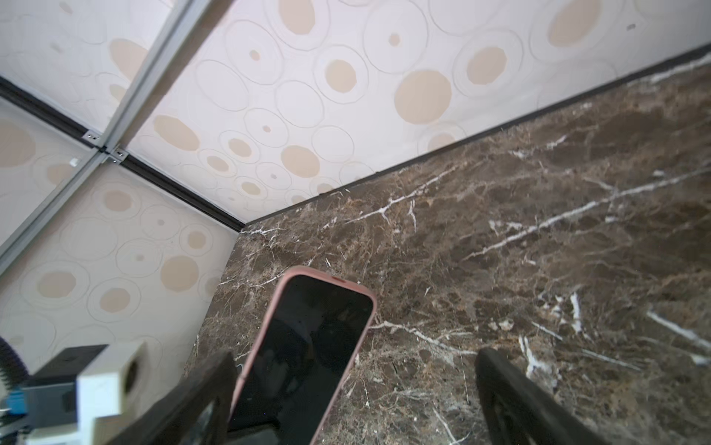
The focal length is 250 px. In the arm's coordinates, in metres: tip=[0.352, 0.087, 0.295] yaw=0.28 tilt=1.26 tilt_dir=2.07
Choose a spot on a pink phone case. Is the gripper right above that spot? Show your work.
Pink phone case: pixel (300, 269)
Spot straight below the gripper: (495, 421)
Error right in the picture ≈ -0.050 m
Error up in the picture ≈ 0.061 m
Picture right, in the arm's axes = (cos(yaw), sin(yaw)) = (cos(0.28), sin(0.28)) = (0.961, 0.276)
Picture up, in the arm's axes = (-sin(yaw), cos(yaw)) = (-0.276, 0.961)
Move = error right · picture right + error up · picture up = -0.050 · (0.961, 0.276) + 0.061 · (-0.276, 0.961) = (-0.065, 0.045) m
Goal = tip + move = (0.352, 0.087) + (-0.065, 0.045) = (0.287, 0.132) m
Length of the move = √((-0.065)² + 0.045²) = 0.079 m
Lined up (within 0.02 m)? 0.079 ≥ 0.02, so no
